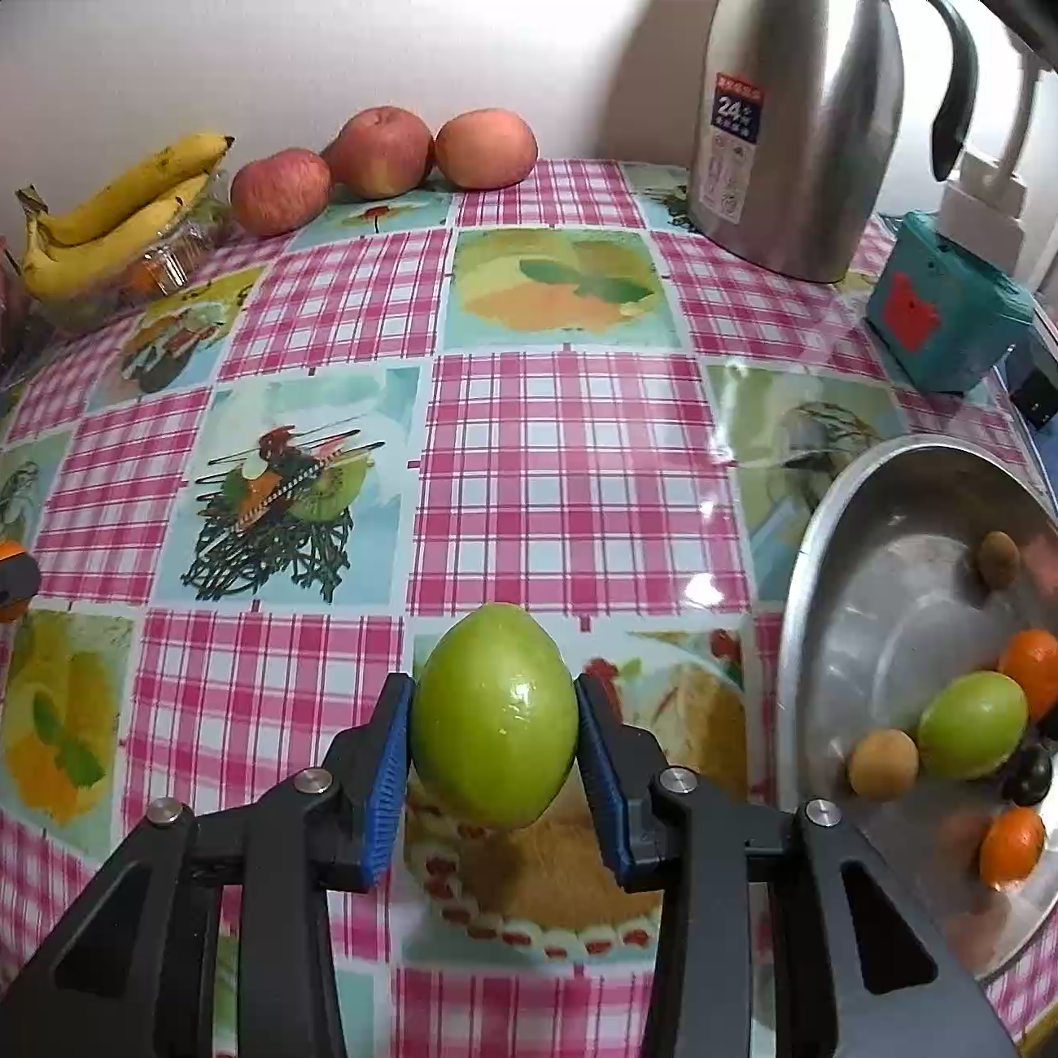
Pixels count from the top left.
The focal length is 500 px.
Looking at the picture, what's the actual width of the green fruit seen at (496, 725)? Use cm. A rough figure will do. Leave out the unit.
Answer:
3
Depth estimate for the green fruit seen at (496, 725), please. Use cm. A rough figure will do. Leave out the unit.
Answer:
9
